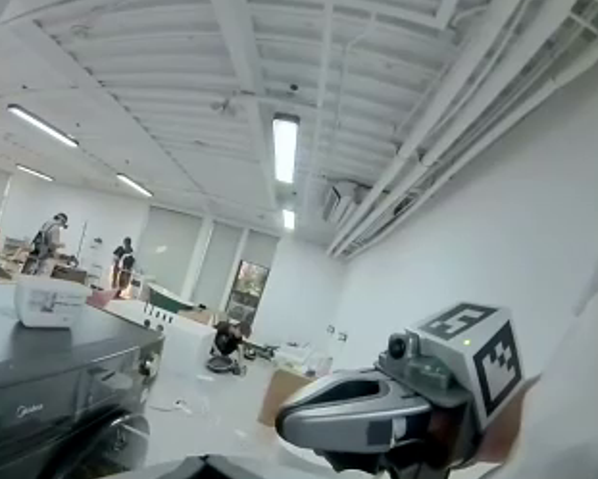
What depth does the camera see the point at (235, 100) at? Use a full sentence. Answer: The estimated depth of the point at (235, 100) from the camera is 2.24 m.
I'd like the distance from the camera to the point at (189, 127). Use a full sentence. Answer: The point at (189, 127) sits 3.24 m from the camera.
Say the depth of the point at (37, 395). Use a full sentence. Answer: The range from the camera to the point at (37, 395) is 0.25 m.
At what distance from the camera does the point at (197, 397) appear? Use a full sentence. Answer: The camera sees the point at (197, 397) at a depth of 2.69 m.
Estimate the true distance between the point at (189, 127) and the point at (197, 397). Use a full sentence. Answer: The actual distance between the point at (189, 127) and the point at (197, 397) is close to 3.11 m.
